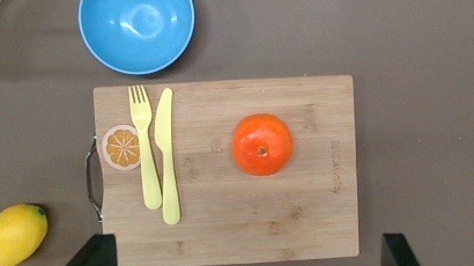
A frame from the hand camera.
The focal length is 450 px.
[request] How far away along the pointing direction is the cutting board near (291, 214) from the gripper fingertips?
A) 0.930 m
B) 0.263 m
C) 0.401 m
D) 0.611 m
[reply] C
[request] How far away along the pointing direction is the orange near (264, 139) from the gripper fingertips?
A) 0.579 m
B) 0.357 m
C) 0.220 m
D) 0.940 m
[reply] B
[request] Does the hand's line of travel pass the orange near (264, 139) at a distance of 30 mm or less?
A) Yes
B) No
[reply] B
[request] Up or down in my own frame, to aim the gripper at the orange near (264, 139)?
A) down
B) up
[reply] A
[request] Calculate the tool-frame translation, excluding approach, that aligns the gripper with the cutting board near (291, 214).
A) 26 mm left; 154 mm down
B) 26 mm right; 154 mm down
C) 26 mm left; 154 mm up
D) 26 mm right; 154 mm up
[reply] B
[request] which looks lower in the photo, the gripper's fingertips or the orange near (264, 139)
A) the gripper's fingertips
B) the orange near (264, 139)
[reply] A
